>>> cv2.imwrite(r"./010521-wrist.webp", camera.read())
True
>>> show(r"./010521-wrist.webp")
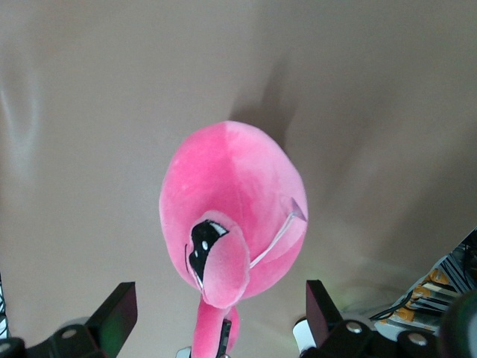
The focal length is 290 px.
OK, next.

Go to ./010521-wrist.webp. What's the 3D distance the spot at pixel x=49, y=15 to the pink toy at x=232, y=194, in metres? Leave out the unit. 0.536
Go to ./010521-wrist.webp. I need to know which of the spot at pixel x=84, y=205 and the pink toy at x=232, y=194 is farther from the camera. spot at pixel x=84, y=205
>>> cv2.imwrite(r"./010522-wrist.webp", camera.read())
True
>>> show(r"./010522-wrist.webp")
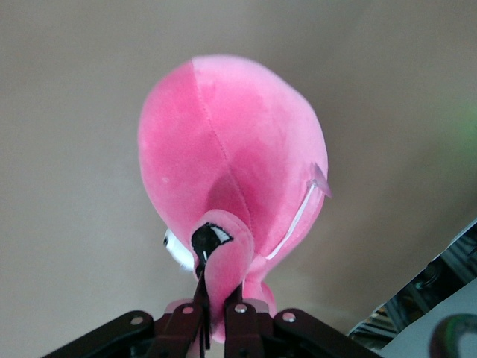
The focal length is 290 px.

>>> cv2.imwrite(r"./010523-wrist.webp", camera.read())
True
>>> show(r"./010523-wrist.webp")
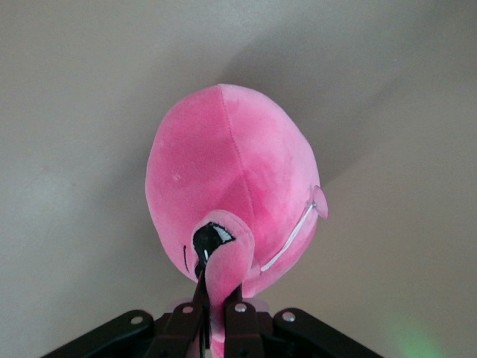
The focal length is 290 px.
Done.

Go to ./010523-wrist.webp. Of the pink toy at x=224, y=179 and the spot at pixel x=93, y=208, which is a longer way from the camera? spot at pixel x=93, y=208
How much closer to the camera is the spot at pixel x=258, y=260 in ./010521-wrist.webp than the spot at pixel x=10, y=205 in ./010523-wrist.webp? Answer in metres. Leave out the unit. 0.120
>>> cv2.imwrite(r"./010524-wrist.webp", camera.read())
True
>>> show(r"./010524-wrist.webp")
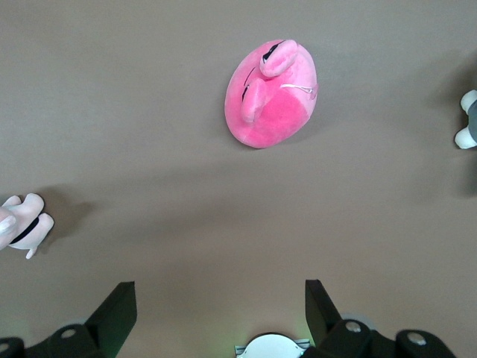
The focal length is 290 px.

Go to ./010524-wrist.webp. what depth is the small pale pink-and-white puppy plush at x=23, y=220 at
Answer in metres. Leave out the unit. 0.591
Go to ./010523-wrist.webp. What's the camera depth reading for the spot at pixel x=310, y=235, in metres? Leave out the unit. 0.199
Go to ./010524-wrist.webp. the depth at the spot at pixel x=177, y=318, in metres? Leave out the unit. 0.712
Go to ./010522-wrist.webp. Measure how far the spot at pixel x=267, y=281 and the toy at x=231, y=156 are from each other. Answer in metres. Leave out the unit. 0.684
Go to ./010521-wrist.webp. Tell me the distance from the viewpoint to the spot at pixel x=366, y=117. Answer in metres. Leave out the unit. 0.598
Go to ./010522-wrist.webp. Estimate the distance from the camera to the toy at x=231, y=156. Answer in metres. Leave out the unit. 0.183
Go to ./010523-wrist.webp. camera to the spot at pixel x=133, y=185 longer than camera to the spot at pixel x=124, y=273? nope
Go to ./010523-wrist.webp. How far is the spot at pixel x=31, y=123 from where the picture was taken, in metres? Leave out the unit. 0.318
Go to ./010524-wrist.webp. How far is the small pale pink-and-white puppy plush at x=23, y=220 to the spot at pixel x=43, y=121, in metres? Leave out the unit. 0.216
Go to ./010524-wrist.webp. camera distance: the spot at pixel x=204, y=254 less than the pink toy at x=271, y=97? nope
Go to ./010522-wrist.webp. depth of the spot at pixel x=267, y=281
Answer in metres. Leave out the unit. 0.795
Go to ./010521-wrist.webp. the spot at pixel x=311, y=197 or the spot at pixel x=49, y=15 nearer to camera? spot at pixel x=49, y=15
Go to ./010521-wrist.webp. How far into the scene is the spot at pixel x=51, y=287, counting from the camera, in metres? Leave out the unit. 0.926
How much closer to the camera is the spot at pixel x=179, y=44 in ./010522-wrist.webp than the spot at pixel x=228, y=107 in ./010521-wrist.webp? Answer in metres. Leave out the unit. 0.118
